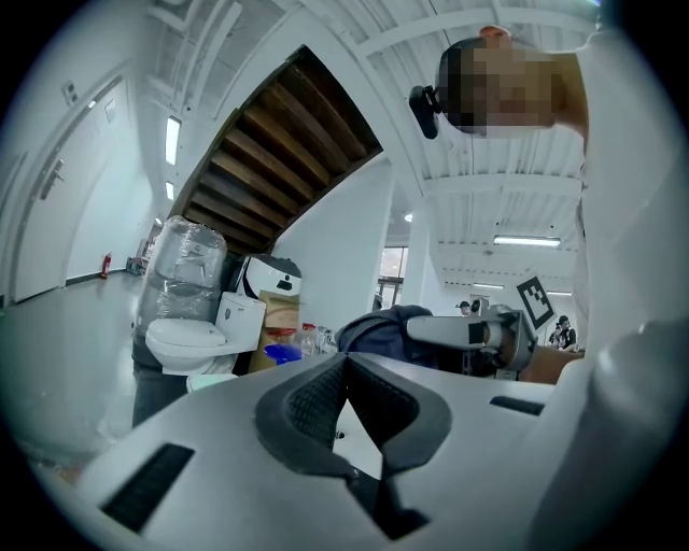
Check whether the distance from the camera to point [327, 164] is below 1.2 m. no
Check whether the distance from the camera to point [368, 130] is below 2.6 m. yes
Check whether the distance from the camera to point [420, 249] is below 0.92 m. no
Check whether the distance from the camera to point [425, 223] is below 3 m. yes
Check whether the distance from the camera to point [289, 284] is below 3 m. yes
